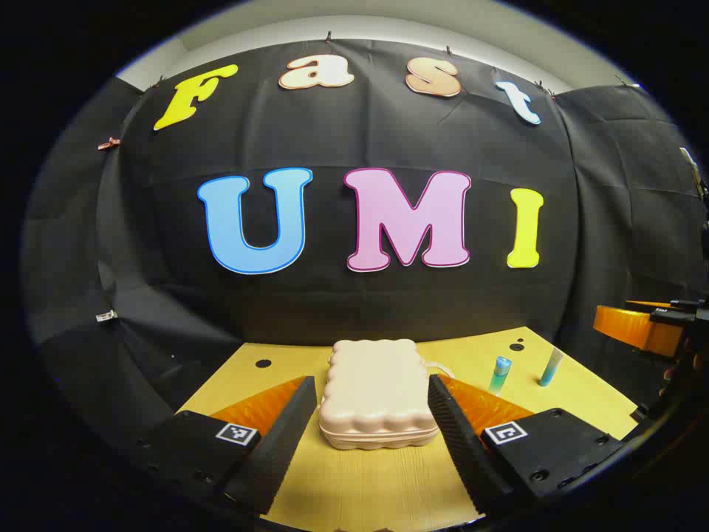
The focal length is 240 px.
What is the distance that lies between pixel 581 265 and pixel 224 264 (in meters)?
1.340

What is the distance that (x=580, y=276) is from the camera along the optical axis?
0.674 m

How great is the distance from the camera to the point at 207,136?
1.822 feet

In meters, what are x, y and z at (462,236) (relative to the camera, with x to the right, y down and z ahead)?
(0.315, -0.102, 0.648)

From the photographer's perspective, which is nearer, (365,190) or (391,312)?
(365,190)

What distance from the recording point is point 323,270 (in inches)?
26.22

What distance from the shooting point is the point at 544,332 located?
768 millimetres

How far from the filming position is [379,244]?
641mm

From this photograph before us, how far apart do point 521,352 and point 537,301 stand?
255 millimetres

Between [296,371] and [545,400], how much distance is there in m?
0.722

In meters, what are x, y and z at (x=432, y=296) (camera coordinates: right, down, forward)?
(0.238, 0.107, 0.705)

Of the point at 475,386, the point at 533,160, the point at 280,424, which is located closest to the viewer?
the point at 280,424

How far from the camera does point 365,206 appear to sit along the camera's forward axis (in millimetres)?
618

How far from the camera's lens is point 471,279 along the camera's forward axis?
68.8 cm

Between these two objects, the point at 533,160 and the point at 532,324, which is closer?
the point at 533,160

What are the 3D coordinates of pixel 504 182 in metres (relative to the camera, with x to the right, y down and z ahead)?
(0.481, -0.315, 0.625)

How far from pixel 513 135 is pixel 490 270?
58.7 cm

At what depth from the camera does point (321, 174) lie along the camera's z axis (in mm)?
602

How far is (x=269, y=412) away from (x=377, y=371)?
400 millimetres

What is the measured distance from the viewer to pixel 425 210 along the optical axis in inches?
24.57

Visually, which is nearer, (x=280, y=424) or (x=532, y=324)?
(x=280, y=424)

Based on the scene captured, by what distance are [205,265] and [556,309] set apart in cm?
134.6

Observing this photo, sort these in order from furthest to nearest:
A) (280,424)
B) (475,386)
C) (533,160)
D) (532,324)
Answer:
(532,324), (533,160), (475,386), (280,424)
